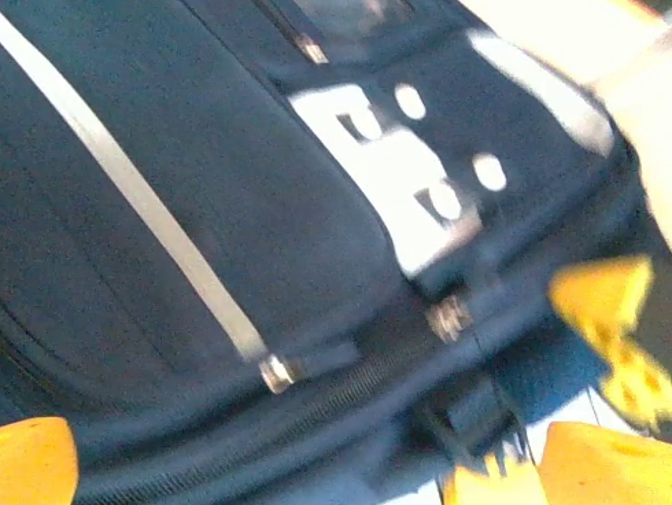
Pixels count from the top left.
Looking through the camera, the spot at pixel (274, 491) is about 186 millimetres away.
The spot at pixel (571, 306) and the spot at pixel (0, 376) are 225 millimetres apart.
The spot at pixel (243, 253) has a depth from the camera of 214 millimetres.
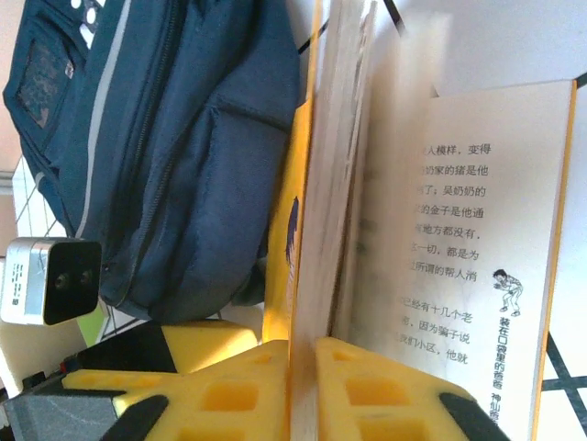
Looking through the camera, the spot at pixel (574, 147) is about 132 millimetres away.
The spot at pixel (574, 147) and the spot at pixel (81, 77) are 380 millimetres apart.
The spot at pixel (352, 310) has a depth from the camera of 196 millimetres.
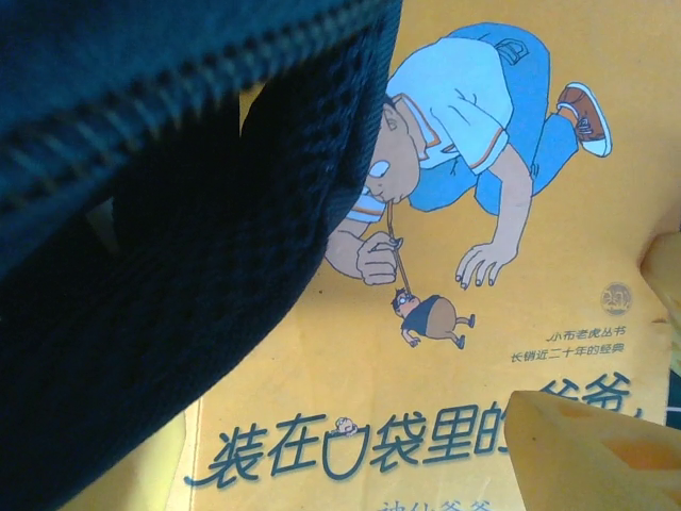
Looking through the camera, the spot at pixel (633, 377) is about 144 millimetres away.
The spot at pixel (487, 377) and the spot at pixel (294, 389) are 60 millimetres apart.
The spot at pixel (389, 317) has a depth from the camera of 118 millimetres.
